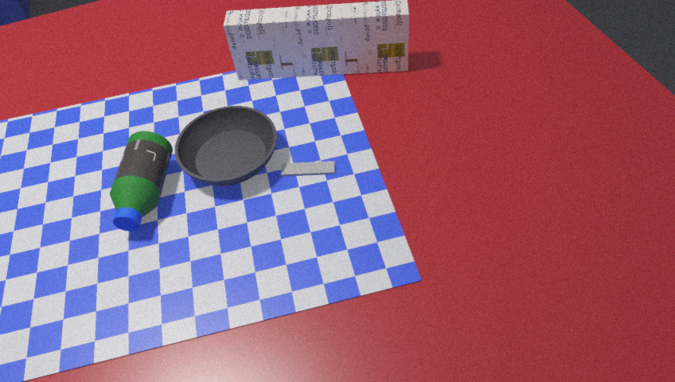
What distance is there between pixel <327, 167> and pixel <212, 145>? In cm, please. 16.1
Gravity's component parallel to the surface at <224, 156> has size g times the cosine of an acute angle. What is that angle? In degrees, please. 90
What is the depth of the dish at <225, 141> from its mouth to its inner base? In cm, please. 2.7
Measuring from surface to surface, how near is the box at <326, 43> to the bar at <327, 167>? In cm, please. 17.3
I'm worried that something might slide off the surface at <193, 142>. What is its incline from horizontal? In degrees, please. 55
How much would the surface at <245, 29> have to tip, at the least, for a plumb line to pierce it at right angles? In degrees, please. 90
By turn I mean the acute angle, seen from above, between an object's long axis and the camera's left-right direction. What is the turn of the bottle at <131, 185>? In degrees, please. 89
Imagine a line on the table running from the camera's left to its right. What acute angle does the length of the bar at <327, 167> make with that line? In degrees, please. 0
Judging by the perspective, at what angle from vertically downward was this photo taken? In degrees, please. 39
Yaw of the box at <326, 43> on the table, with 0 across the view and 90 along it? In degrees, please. 1
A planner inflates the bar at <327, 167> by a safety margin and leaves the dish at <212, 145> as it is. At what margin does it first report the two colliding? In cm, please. 1.7
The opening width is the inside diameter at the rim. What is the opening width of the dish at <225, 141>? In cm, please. 12.3
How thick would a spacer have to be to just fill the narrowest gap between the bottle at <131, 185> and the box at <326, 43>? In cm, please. 16.8
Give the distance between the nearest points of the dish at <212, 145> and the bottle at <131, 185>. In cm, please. 0.8
